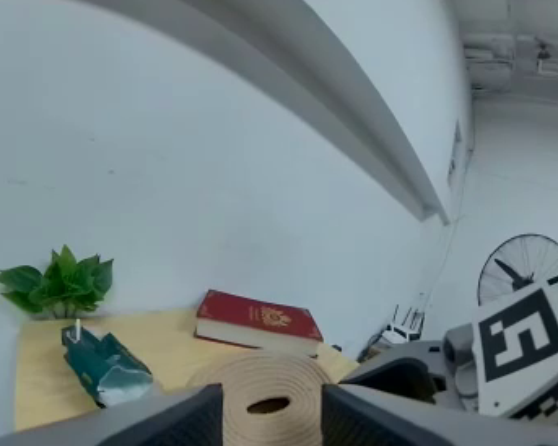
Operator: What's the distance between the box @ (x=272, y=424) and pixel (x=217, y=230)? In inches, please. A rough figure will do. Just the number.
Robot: 18
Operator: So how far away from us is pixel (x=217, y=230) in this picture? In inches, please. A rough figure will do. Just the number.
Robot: 24
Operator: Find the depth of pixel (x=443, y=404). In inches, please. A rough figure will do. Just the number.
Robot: 5
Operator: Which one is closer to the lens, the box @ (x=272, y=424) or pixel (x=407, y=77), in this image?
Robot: box @ (x=272, y=424)
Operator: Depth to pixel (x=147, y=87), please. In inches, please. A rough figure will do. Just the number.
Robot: 17
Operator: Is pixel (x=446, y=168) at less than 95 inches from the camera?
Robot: Yes
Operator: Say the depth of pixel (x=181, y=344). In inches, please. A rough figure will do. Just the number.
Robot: 16
